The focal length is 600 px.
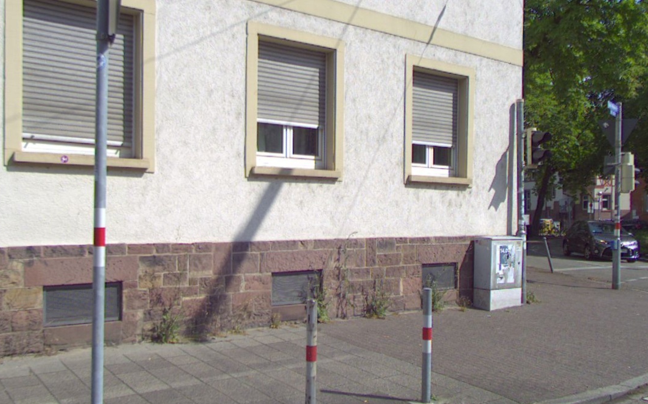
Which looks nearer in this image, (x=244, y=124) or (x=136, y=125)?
(x=136, y=125)

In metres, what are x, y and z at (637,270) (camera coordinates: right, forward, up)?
(9.33, 18.93, -1.99)

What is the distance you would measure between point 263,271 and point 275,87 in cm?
224

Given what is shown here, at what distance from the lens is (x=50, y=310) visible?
228 inches

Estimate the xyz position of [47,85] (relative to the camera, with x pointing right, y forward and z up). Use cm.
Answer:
(-279, 590, 113)

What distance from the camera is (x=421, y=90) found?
929 cm

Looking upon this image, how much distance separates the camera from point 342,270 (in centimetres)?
804

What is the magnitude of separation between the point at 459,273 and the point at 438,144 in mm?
2048

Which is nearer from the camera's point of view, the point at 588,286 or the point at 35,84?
the point at 35,84

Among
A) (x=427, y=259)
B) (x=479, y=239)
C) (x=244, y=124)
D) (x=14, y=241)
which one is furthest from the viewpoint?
(x=479, y=239)

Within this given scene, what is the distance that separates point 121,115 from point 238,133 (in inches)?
54.6

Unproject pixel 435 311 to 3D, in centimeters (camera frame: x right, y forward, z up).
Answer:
(159, 880, -152)

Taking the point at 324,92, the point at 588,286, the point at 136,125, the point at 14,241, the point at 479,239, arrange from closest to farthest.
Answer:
1. the point at 14,241
2. the point at 136,125
3. the point at 324,92
4. the point at 479,239
5. the point at 588,286

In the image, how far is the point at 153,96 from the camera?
6.45 metres

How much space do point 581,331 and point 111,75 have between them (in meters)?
6.65

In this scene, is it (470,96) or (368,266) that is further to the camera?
(470,96)

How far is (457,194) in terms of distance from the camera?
9.60m

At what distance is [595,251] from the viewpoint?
2326cm

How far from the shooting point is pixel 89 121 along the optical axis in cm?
616

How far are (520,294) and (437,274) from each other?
1612 millimetres

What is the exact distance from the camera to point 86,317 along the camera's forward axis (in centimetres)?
597

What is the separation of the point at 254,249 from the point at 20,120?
290 cm

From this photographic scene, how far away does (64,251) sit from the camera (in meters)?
5.80
